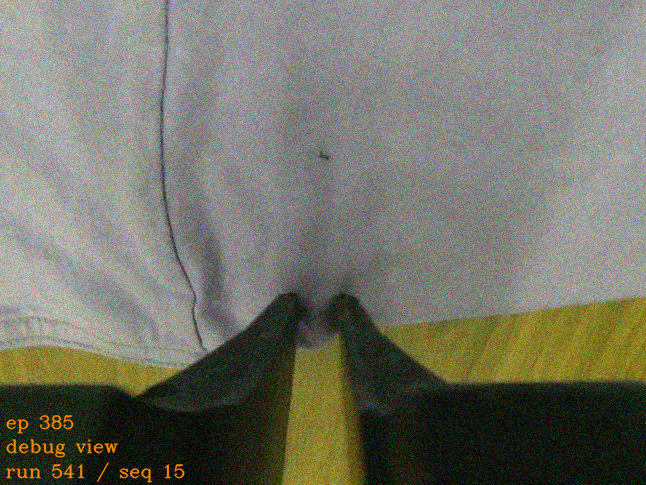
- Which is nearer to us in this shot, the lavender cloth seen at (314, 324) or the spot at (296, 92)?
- The spot at (296, 92).
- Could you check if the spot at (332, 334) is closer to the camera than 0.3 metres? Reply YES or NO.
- YES.
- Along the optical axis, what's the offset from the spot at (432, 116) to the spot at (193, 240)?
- 0.023 metres.
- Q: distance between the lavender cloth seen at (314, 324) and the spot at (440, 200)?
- 0.058 metres.
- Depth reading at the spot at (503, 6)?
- 0.106 metres.
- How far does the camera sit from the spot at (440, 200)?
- 0.129 metres.
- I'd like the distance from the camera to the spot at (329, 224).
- 0.134 metres.
